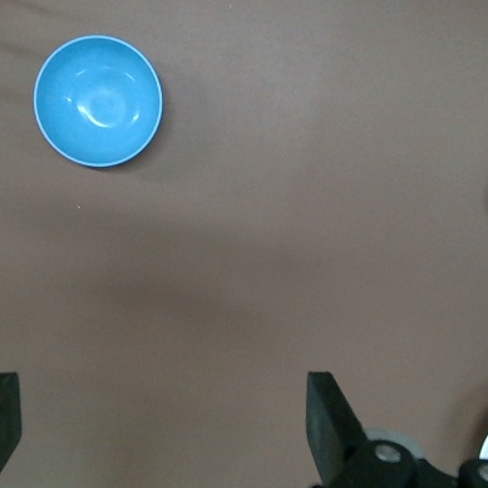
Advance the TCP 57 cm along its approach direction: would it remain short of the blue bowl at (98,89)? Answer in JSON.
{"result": false}
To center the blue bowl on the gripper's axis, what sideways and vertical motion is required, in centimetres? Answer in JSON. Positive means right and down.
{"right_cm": -9.8, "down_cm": -14.9}
